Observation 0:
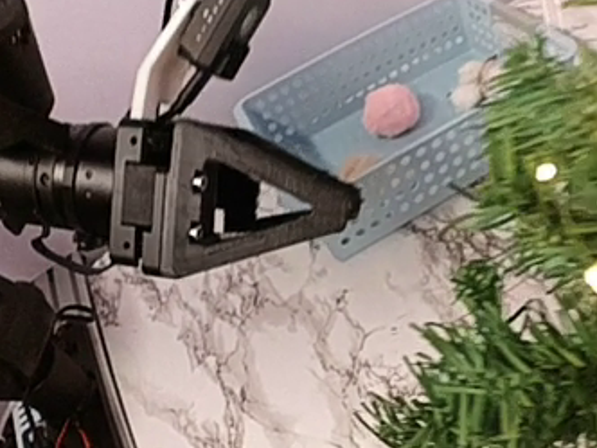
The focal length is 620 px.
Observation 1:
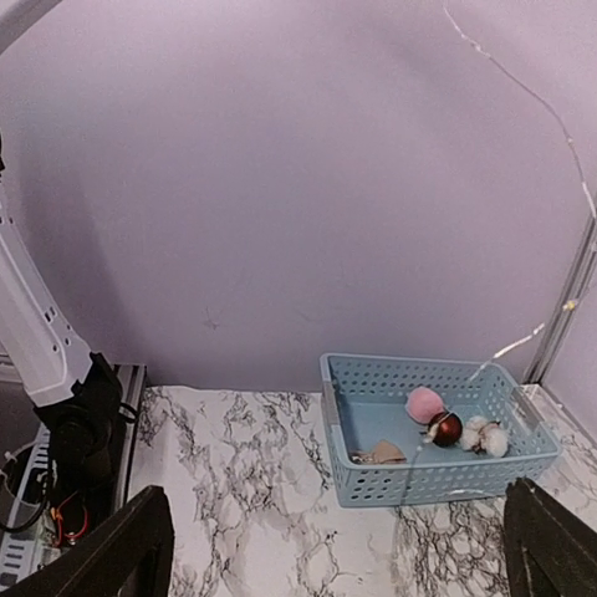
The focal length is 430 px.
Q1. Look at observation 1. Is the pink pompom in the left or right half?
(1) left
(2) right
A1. (2)

